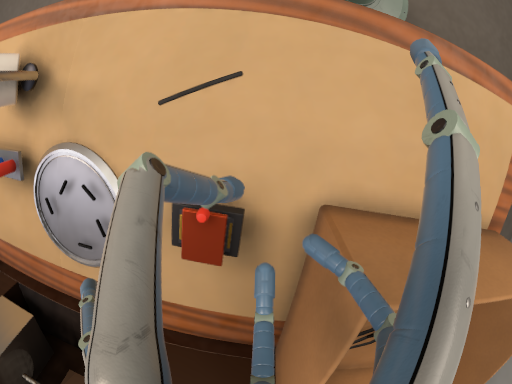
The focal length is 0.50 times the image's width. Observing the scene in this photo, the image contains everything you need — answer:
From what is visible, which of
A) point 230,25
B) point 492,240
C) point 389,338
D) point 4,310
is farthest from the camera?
point 4,310

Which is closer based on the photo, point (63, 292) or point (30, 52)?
point (30, 52)

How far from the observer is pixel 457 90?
299mm

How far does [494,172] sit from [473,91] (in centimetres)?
16.8

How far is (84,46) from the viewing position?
0.993 ft

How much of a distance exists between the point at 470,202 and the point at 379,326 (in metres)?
0.09

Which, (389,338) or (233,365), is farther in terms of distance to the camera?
(233,365)

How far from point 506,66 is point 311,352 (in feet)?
5.75

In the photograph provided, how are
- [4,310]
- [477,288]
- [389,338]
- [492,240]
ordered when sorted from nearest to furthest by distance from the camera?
1. [389,338]
2. [477,288]
3. [492,240]
4. [4,310]

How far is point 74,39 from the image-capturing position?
0.30 m

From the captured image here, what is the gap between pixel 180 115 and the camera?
1.116ft

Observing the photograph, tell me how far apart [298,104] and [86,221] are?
0.42 metres

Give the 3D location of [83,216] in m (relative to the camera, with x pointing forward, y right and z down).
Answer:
(0.396, -0.321, 0.046)

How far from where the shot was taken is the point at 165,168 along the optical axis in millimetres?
83

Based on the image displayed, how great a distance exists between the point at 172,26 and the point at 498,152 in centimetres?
60.6

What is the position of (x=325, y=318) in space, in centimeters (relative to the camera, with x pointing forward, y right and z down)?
(25.4, 7.8, 14.2)

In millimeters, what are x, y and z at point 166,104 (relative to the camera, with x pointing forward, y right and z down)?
(335, -129, -126)

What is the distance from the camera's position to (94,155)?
0.36 m

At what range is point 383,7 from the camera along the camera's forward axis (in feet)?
2.03

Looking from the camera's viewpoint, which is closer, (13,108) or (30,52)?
(30,52)

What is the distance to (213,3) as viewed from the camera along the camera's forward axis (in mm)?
289

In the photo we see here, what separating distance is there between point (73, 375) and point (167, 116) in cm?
66.2

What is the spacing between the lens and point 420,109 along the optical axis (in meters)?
0.32
